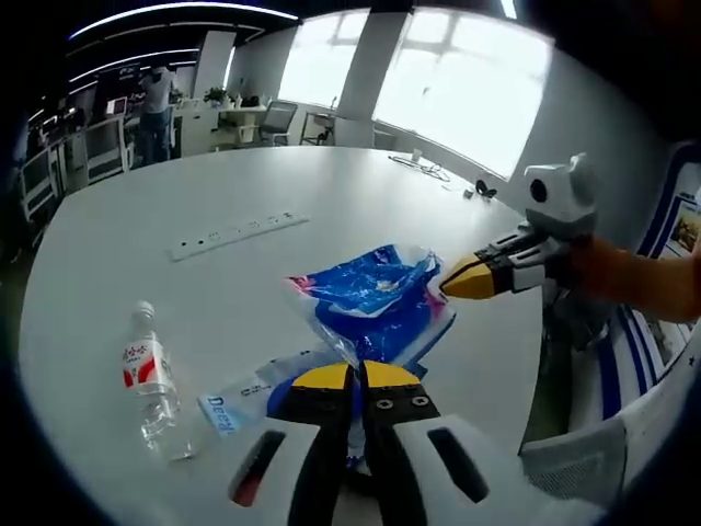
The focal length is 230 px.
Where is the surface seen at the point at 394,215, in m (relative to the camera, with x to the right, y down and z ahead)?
(0.104, -0.127, 0.622)

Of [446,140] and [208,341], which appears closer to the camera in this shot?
[208,341]

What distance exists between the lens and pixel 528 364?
0.315 meters

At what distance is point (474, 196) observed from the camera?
122.9 centimetres

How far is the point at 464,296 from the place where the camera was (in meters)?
0.189

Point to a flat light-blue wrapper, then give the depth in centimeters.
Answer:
(236, 406), 16.3 centimeters

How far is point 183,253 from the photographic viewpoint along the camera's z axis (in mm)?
302

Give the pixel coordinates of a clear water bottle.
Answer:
(154,384)

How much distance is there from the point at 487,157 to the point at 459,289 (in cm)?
226.0

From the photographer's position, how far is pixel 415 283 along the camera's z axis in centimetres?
17.0

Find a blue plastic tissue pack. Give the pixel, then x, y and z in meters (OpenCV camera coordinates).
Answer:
(378, 301), at (0.014, 0.026, 0.149)

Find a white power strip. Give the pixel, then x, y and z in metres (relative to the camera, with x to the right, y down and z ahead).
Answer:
(236, 232), at (-0.223, -0.053, 0.382)

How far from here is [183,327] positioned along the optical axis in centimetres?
21.7

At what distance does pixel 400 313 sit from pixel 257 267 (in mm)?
259

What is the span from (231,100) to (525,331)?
3.519m

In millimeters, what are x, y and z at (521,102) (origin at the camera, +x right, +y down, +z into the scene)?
(1539, -1483, 1339)

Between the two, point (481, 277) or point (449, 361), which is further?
point (449, 361)

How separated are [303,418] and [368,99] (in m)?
3.050

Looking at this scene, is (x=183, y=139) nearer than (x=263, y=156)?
No

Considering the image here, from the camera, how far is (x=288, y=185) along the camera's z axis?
0.596 metres

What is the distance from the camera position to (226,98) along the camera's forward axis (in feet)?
6.877
